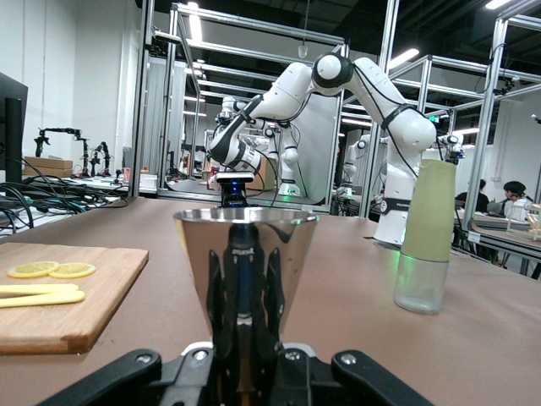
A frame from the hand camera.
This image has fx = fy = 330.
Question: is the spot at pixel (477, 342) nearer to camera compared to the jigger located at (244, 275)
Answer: no

